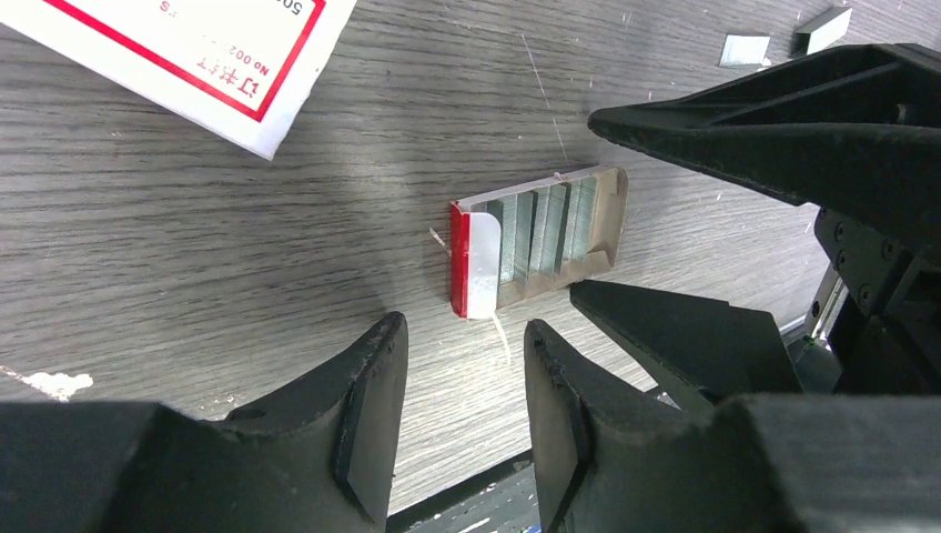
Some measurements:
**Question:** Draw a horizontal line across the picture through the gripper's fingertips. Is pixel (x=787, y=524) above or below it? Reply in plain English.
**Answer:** Pixel (x=787, y=524) appears below the gripper's fingertips in the picture.

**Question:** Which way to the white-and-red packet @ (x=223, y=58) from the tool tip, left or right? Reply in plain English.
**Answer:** Pretty sure it's left.

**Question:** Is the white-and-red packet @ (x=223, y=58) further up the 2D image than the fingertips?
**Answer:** Yes.

